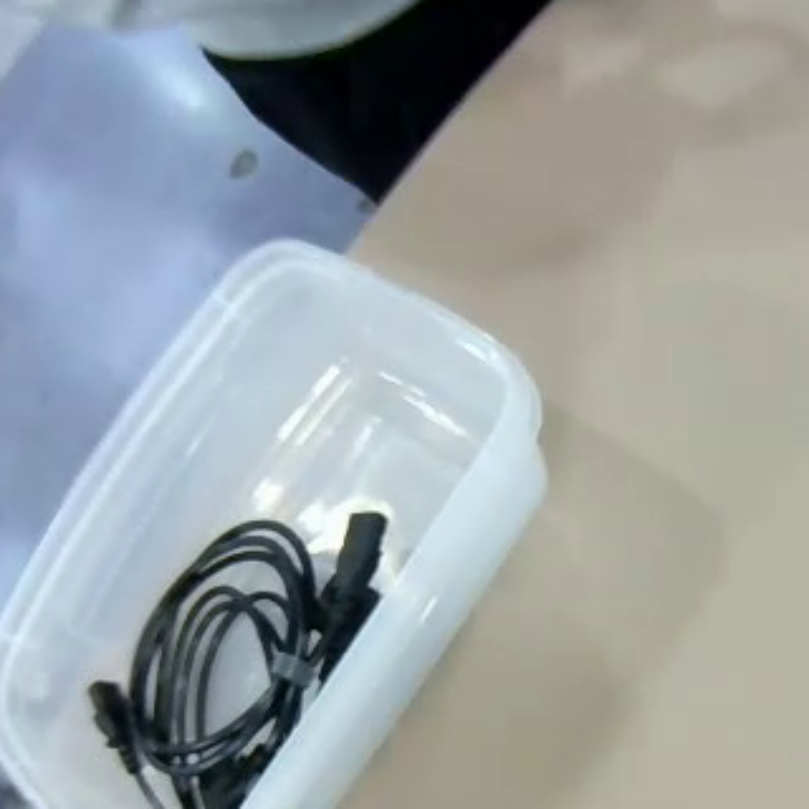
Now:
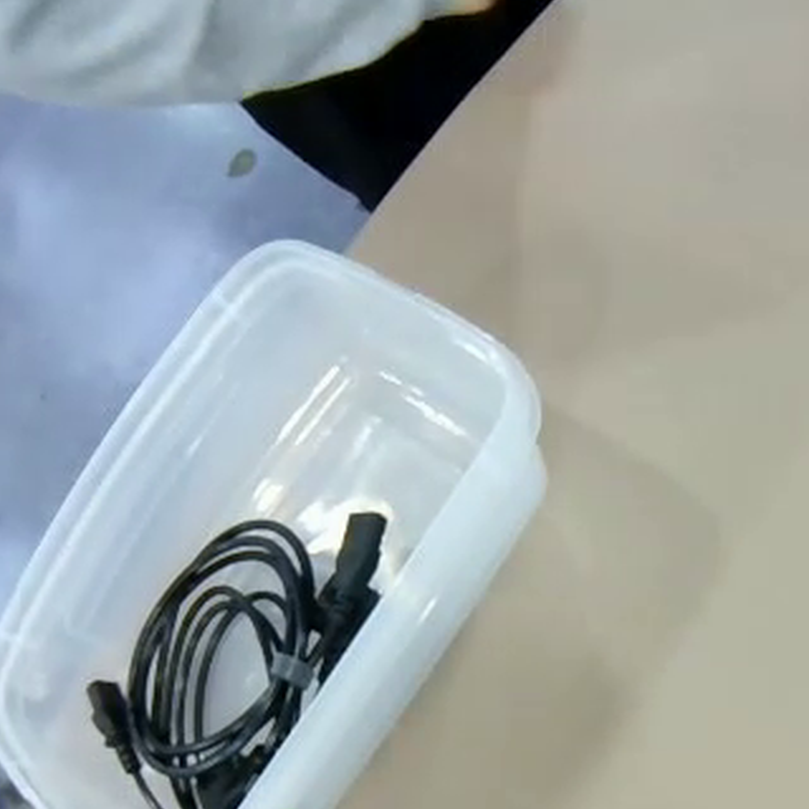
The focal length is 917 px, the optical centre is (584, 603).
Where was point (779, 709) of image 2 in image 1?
[779, 708]
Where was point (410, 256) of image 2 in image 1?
[411, 256]
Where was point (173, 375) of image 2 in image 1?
[174, 375]
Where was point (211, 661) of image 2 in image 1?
[212, 660]
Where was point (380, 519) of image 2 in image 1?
[381, 519]
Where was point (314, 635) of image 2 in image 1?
[315, 635]
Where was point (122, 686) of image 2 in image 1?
[123, 686]
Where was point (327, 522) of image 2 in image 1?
[327, 521]
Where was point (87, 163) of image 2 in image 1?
[87, 163]
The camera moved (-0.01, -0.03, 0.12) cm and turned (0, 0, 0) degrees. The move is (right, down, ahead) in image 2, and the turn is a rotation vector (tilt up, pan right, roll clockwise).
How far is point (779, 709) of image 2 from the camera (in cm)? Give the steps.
Match in image 1: (779, 708)
Lens distortion: small
Corrected for the turn = (779, 708) rotated by (0, 0, 0) degrees = (779, 708)
Parallax in y = 708 - 709 = -1 px, too small to triangulate
Estimated depth ≈ 45.7 cm
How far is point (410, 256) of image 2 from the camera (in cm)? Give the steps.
Match in image 1: (411, 256)
Lens distortion: too large to triangulate
Estimated depth ≈ 57.5 cm
